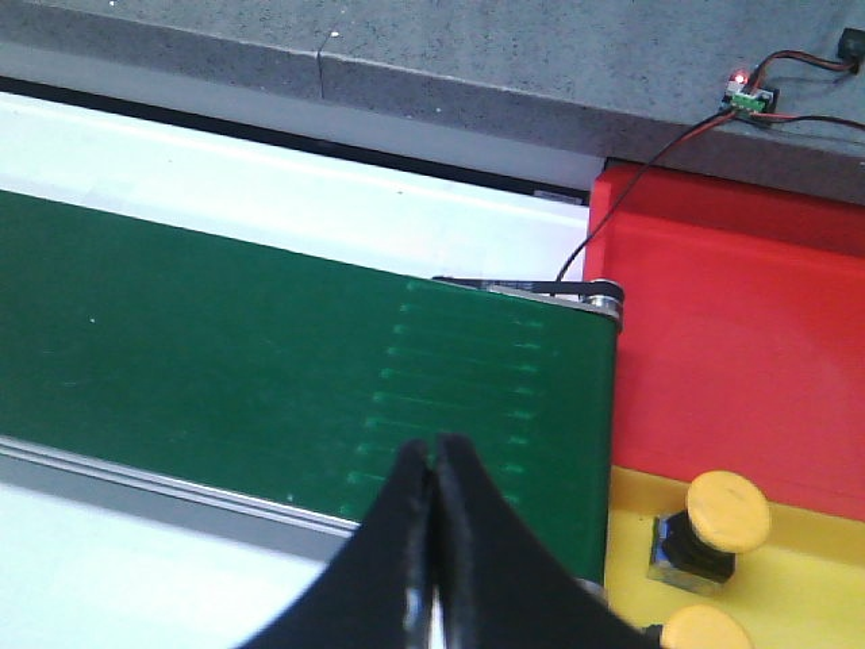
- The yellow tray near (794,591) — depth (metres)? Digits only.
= 0.359
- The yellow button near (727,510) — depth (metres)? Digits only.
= 0.307
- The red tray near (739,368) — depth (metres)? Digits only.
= 0.445
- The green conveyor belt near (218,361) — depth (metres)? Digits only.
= 0.348
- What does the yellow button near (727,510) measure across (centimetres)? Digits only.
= 3.7
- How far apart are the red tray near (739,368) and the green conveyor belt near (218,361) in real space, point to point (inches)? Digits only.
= 13.0
